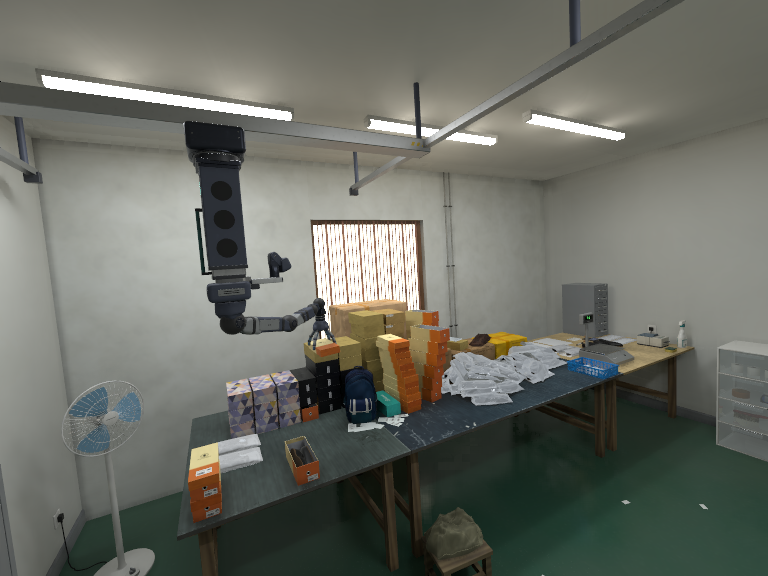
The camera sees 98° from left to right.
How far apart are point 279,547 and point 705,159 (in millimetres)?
4813

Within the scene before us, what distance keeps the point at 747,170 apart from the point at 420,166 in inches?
113.32

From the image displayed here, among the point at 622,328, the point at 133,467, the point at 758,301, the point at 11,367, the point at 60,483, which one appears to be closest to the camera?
the point at 11,367

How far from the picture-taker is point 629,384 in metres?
3.810

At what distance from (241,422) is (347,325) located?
1158 millimetres

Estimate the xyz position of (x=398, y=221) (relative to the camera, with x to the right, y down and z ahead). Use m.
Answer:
(0.161, -0.736, 3.695)

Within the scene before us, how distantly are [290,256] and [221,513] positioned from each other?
83.32 inches

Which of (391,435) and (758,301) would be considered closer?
(391,435)

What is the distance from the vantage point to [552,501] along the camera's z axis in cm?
241.1

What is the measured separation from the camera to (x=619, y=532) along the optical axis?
211.2 centimetres

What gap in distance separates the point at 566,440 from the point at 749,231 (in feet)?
8.074

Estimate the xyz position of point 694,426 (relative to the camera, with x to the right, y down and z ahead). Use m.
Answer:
(3.055, 1.363, 3.283)

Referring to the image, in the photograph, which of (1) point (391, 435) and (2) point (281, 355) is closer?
(1) point (391, 435)

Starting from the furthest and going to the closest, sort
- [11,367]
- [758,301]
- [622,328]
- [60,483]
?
[622,328]
[758,301]
[60,483]
[11,367]

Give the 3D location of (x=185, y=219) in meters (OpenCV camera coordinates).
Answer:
(-1.622, -0.560, 2.728)

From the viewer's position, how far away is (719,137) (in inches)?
120.30

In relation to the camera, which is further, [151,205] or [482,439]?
[482,439]

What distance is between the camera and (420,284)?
3873mm

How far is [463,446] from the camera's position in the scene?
3188 millimetres

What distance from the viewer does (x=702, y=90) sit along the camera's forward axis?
7.277 ft

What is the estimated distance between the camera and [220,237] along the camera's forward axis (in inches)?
55.37

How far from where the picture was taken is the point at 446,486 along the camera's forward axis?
8.666ft

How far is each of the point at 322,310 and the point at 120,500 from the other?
7.690ft
